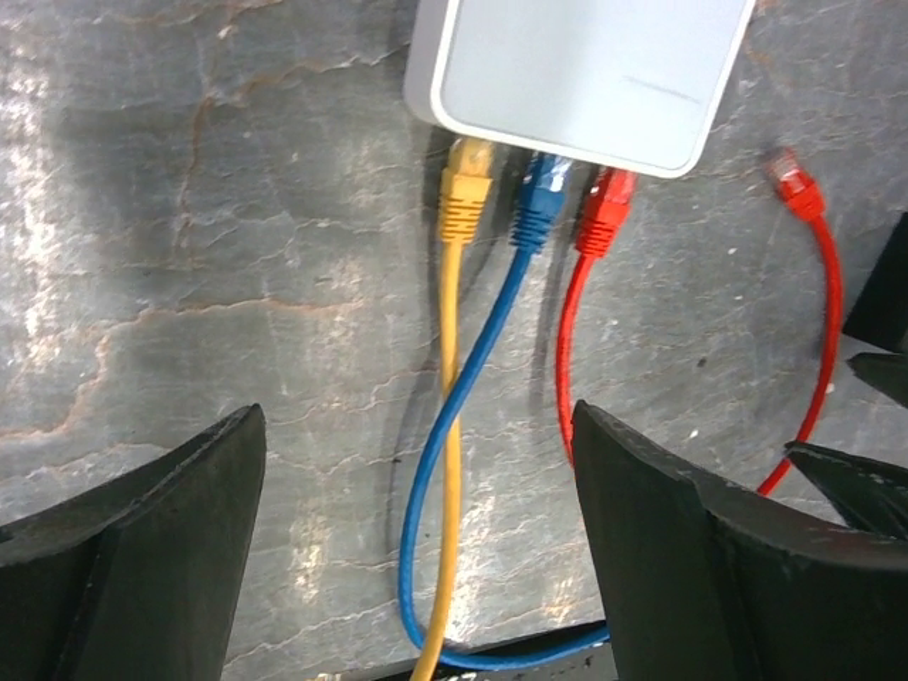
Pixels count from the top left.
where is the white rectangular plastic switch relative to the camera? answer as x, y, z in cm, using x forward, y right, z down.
(18.2, 4.6, -7.9)
